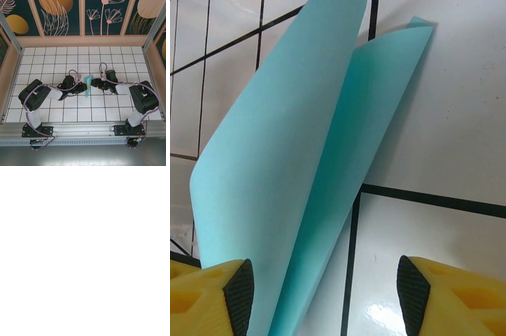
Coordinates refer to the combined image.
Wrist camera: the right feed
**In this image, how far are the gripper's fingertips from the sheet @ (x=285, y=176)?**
41mm from the fingertips.

